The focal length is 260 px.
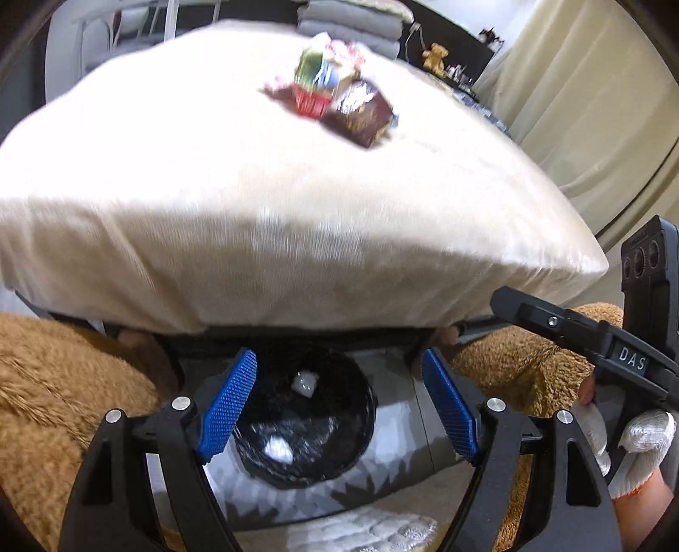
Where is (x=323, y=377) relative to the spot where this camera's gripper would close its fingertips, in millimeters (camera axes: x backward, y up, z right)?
(-398, -161, -37)

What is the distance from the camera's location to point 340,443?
45.1 centimetres

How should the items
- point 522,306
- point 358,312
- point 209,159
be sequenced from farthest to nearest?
point 358,312 > point 209,159 > point 522,306

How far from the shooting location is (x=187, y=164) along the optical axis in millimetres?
137

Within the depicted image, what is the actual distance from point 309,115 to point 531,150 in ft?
5.54

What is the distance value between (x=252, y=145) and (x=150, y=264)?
0.11m

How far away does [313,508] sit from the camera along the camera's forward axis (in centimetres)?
40.0

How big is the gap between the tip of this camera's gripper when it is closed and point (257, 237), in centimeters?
8.8

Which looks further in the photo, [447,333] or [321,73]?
[447,333]

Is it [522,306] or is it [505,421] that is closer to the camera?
[505,421]

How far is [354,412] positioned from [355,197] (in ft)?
1.35

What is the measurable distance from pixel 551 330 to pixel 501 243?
0.597 ft

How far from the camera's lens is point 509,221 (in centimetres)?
27.8

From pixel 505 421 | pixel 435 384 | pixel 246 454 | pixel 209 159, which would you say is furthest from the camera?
pixel 246 454

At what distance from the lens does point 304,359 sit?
1.661 ft

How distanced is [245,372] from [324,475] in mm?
339

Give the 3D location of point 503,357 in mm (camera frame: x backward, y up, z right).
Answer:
(-337, -113, 251)

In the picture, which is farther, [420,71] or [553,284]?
[420,71]

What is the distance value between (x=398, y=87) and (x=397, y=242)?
0.45m

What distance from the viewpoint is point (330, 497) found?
1.395 ft

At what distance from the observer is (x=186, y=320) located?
0.22m

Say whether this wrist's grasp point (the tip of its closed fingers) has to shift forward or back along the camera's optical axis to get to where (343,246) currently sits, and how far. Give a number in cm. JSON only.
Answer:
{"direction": "forward", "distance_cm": 5.4}

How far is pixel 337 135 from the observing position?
21.0 centimetres

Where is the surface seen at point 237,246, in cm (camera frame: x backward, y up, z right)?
(-15.8, 2.4, -6.6)

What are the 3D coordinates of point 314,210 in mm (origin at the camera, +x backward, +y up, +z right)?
(-167, 48, -17)

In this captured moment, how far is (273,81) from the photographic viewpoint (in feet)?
0.65

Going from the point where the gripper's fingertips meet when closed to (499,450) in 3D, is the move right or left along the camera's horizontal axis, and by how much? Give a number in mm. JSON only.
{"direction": "right", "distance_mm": 43}
